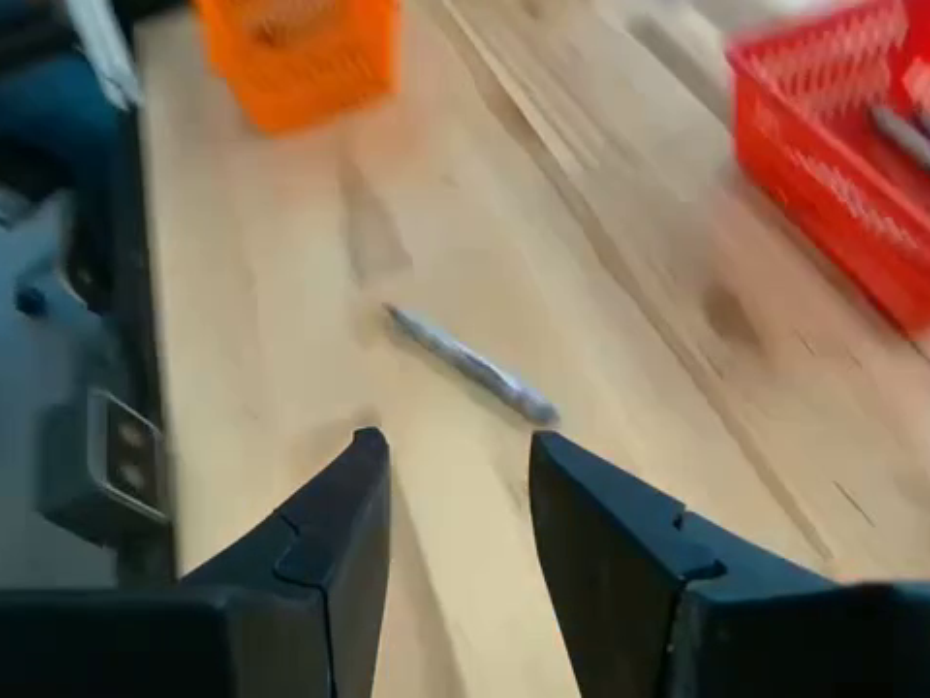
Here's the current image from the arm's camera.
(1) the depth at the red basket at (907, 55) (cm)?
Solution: I'd say 29.7 cm.
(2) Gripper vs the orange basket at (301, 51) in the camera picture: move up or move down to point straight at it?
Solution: Shift up, then it points at the orange basket at (301, 51).
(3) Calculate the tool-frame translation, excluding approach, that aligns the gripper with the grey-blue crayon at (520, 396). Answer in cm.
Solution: The in-plane displacement from the gripper axis to the grey-blue crayon at (520, 396) amounts to 3.5 cm right and 5.3 cm down.
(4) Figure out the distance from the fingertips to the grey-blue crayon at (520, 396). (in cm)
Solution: That's about 15.3 cm.
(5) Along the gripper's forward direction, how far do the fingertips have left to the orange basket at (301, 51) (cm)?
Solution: That'd be 29.5 cm.
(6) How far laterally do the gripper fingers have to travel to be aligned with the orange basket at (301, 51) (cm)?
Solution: 7.3 cm left.
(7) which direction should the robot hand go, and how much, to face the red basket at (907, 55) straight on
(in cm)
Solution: About 22.8 cm right and 8.4 cm up.
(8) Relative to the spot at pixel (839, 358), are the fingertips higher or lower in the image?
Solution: In the image, the fingertips appear lower than the spot at pixel (839, 358).
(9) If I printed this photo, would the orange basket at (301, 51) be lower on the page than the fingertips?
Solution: No.
